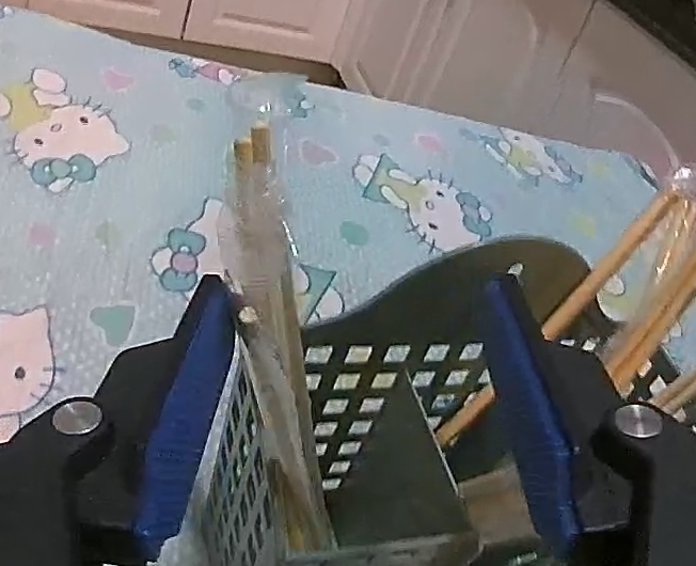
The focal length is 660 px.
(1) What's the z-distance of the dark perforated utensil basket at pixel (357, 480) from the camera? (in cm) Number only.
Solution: 26.5
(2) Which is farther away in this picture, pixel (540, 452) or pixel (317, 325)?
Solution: pixel (317, 325)
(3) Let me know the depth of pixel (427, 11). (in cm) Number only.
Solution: 123.9
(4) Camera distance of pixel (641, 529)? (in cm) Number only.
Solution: 6.6
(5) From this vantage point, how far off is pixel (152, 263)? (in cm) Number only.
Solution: 36.4
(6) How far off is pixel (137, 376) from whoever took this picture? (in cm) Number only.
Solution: 9.4
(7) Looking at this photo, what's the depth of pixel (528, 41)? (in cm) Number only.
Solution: 95.6
